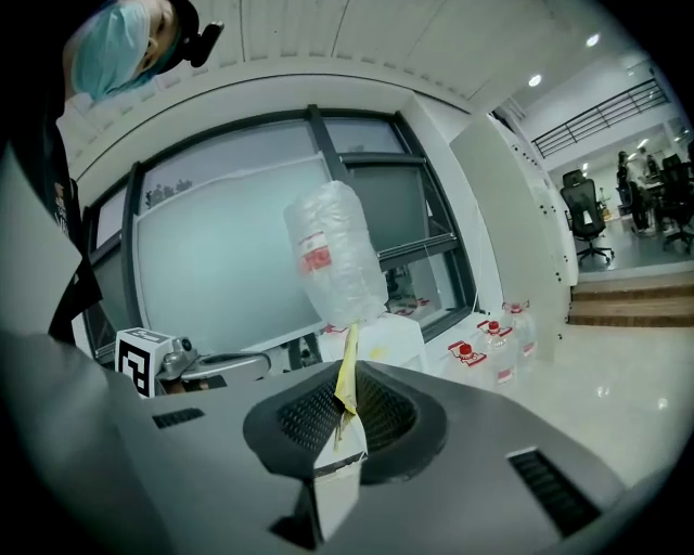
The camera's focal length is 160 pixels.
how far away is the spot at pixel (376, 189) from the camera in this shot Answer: Roughly 1247 millimetres from the viewpoint.
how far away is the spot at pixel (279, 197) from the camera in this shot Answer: Roughly 1011 millimetres from the viewpoint.
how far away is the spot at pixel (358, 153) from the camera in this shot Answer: Roughly 1114 millimetres from the viewpoint.
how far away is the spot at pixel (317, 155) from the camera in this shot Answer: Roughly 1105 millimetres from the viewpoint.
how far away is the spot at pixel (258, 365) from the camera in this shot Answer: Roughly 179 millimetres from the viewpoint.
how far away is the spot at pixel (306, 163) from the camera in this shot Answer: Roughly 1076 millimetres from the viewpoint.
